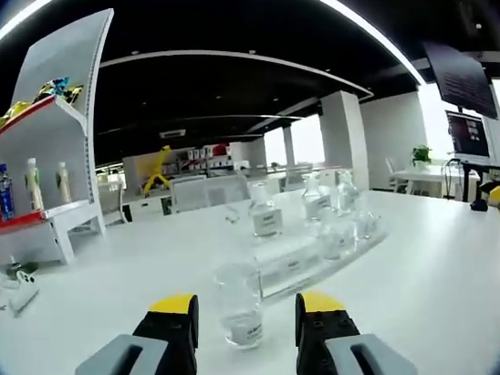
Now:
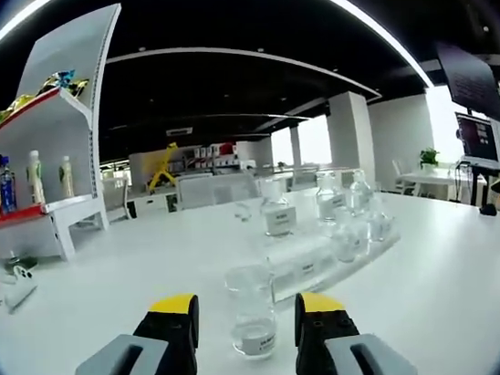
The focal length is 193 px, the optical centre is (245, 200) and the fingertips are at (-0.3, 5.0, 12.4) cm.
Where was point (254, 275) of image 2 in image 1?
[242, 272]
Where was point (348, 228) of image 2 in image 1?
[334, 228]
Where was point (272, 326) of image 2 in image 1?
[257, 317]
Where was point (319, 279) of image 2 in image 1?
[305, 276]
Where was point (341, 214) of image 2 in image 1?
[327, 215]
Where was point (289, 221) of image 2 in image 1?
[275, 222]
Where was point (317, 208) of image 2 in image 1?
[303, 209]
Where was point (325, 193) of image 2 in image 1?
[311, 195]
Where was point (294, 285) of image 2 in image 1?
[281, 281]
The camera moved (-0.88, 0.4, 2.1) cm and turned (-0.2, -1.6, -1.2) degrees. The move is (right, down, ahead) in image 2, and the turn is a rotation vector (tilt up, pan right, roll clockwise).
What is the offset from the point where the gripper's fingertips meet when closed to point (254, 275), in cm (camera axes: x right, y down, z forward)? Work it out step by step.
Same point in image 1: (242, 272)
Lens distortion: too large to triangulate
Depth ≈ 14.8 cm
Right of the camera ≈ 0.7 cm
Down from the camera ≈ 6.1 cm
Offset = (right, down, depth) - fingertips = (0.7, 6.1, 14.8) - (-0.3, 5.0, 12.4) = (1.0, 1.1, 2.4) cm
Between the fingers? no
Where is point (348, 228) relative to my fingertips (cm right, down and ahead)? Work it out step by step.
Same point in image 1: (334, 228)
Lens distortion: too large to triangulate
Depth ≈ 28.3 cm
Right of the camera ≈ 17.0 cm
Down from the camera ≈ 4.5 cm
Offset = (right, down, depth) - fingertips = (17.0, 4.5, 28.3) - (-0.3, 5.0, 12.4) = (17.3, -0.5, 15.9) cm
Between the fingers? no
